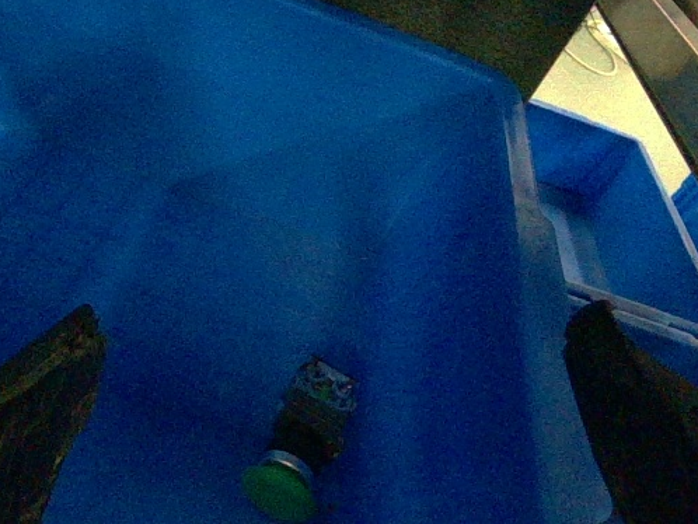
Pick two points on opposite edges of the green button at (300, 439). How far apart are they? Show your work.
Real span ≈ 3.6 cm
Endpoints: (273, 426), (337, 458)
Apparent span = √((337 − 273)² + (458 − 426)²) = 72 px
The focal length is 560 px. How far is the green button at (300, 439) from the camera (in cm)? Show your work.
Depth = focal length × real span / apparent span = 560 × 3.6 / 72 = 28.0 cm
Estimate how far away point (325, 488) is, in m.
0.28
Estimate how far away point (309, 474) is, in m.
0.26
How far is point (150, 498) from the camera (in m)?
0.26
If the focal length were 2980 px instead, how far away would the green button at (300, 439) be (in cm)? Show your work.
Depth = focal length × real span / apparent span = 2980 × 3.6 / 72 = 149.0 cm
